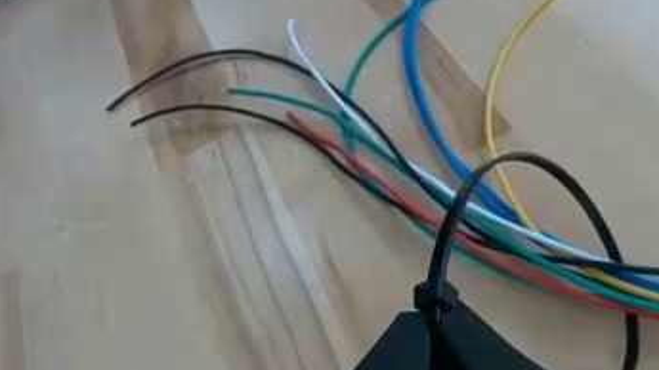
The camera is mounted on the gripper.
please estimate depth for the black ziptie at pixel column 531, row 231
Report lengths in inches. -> About 8in.
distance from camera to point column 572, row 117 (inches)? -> I'd estimate 9in.
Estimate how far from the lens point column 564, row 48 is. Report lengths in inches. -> 10in from the camera.
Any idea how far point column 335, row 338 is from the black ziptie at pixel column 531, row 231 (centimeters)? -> ~8cm
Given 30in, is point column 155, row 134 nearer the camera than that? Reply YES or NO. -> YES
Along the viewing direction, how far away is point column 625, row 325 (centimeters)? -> 18cm.
